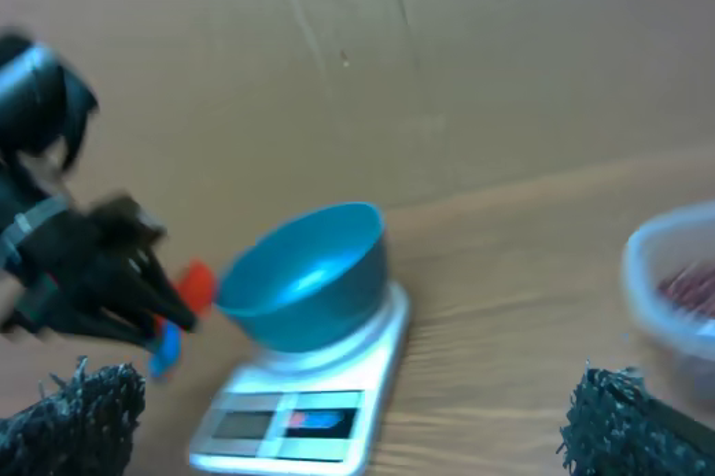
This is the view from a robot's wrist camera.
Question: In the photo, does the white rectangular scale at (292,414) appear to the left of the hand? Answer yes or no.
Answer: yes

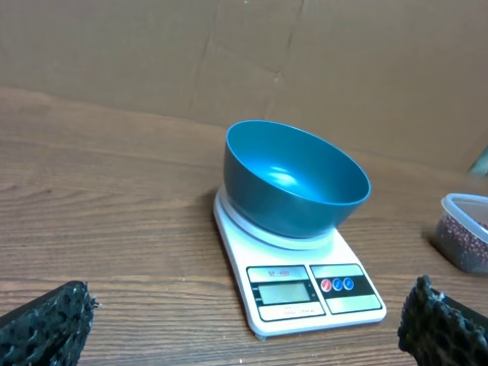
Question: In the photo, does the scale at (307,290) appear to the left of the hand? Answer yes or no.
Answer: no

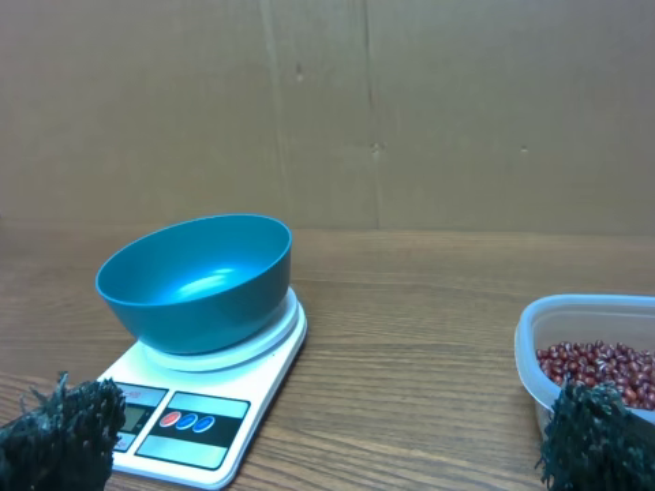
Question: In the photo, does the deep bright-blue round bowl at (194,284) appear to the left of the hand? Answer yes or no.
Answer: yes

